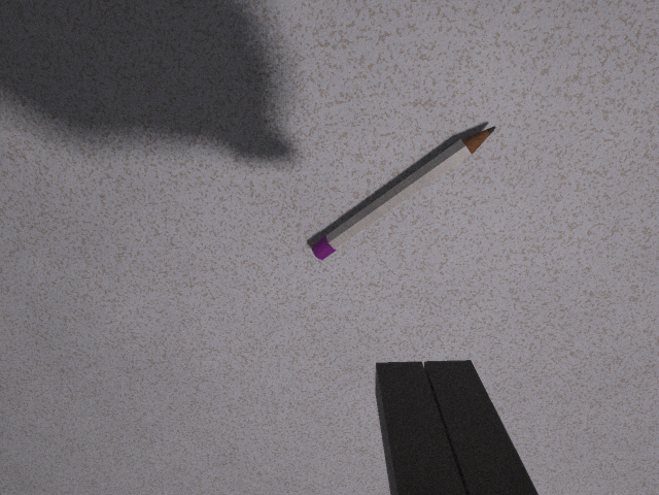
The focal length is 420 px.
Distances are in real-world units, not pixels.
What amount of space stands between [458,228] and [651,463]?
10.05 inches

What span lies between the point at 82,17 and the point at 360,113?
0.434ft

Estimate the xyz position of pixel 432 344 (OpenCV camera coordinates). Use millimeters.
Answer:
(66, 62, 271)

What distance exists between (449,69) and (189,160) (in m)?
0.135

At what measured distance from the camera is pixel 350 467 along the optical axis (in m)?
0.338

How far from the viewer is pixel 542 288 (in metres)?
0.246

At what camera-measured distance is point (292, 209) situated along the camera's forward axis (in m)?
0.230

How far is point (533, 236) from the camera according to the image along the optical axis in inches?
9.05

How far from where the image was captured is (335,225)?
9.18 inches

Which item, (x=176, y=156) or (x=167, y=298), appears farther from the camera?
(x=167, y=298)

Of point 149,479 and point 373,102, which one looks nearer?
point 373,102

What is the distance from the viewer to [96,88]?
0.204 m

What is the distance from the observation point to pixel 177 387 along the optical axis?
0.995 ft

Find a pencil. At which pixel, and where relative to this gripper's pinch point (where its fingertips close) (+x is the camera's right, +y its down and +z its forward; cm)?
[400, 193], offset (1.0, -6.2, 9.8)

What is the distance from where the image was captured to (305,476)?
347 millimetres

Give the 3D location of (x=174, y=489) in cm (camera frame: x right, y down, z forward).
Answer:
(-13.4, 20.9, 36.6)

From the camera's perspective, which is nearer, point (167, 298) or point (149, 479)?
point (167, 298)

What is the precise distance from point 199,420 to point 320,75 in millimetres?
261
